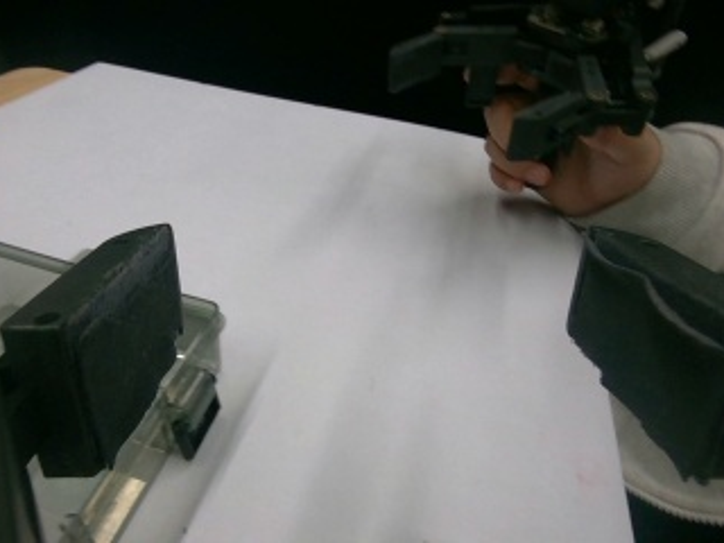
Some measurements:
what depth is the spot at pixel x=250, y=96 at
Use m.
~0.496 m
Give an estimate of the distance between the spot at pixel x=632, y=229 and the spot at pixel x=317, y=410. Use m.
~0.262 m
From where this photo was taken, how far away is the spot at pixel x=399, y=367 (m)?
~0.252 m
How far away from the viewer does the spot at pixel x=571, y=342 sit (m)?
~0.282 m
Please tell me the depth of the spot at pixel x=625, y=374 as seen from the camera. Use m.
~0.085 m
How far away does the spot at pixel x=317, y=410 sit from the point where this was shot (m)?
~0.227 m
